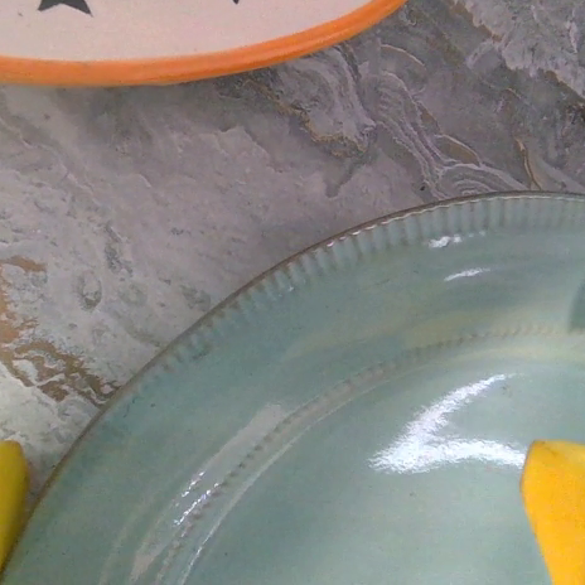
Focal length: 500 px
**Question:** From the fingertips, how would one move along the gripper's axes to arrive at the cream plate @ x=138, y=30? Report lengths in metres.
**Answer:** left by 0.025 m, up by 0.074 m, forward by 0.028 m

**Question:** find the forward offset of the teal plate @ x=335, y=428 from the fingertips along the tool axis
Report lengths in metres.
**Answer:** 0.020 m

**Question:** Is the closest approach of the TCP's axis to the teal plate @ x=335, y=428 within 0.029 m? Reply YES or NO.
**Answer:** YES

